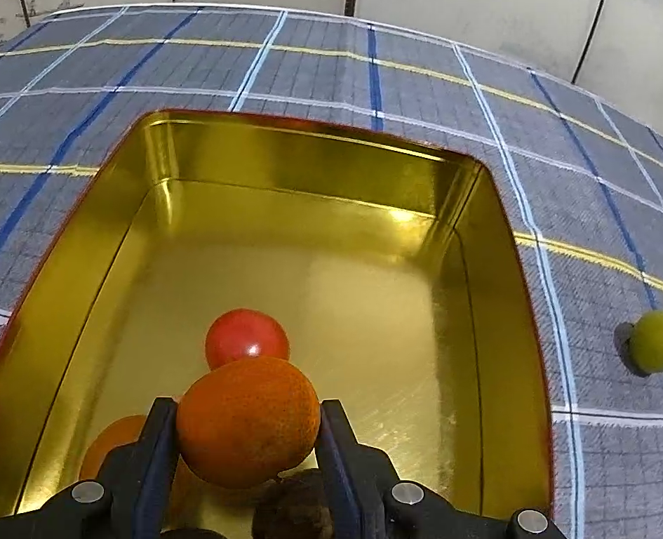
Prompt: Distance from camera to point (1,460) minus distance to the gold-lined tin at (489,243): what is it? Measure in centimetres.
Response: -9.3 centimeters

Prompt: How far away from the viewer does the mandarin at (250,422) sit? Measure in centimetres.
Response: 9.3 centimeters

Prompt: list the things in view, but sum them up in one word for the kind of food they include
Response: fruit

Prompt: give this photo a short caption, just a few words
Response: gripper holding fruit over a tin

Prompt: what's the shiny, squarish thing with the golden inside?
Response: it's an open metal tin or box.

